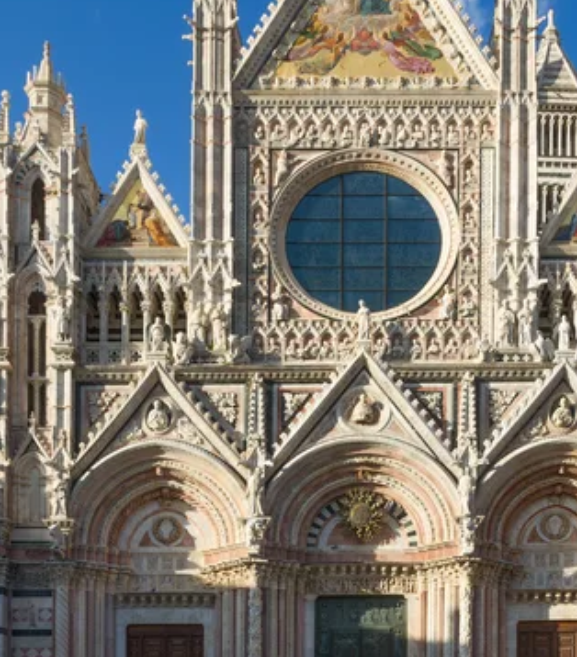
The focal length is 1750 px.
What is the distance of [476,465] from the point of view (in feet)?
113

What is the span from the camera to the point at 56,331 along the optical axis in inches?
1405

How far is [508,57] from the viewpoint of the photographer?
36.8m

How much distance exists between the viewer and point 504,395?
1385 inches

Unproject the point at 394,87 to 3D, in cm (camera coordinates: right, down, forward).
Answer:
(223, -512, 3692)

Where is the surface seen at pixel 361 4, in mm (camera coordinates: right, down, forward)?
(1558, -6979, 37504)

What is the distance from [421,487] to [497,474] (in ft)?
5.12

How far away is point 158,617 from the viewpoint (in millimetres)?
35759

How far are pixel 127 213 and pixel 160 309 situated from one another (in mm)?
2182

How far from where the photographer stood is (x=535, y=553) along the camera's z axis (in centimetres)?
3537

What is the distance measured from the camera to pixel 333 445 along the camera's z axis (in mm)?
34900

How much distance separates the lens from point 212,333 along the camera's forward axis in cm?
3586

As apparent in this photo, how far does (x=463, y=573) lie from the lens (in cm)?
3422

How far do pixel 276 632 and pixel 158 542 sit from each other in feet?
10.3

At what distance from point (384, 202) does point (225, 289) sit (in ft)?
13.1

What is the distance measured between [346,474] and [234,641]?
398 centimetres

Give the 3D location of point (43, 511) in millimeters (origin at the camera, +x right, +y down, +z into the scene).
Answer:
(-4909, 3660, 35432)

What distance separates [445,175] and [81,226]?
7.69 metres
